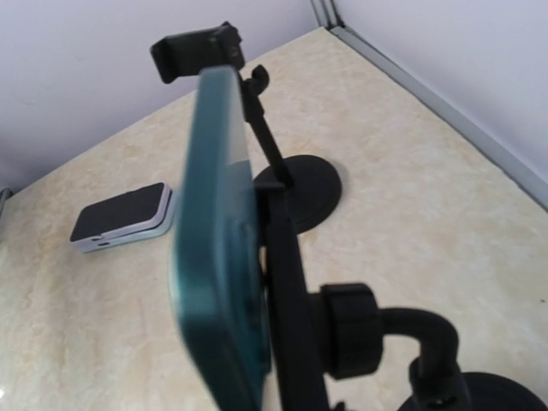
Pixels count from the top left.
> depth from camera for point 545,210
36.8 cm, roughly.
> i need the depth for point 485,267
Roughly 35.1 cm.
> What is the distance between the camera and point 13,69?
Looks like 69.5 cm.
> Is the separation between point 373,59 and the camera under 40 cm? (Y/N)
N.
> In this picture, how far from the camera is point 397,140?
Its depth is about 49.5 cm.
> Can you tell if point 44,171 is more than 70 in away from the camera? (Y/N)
N.
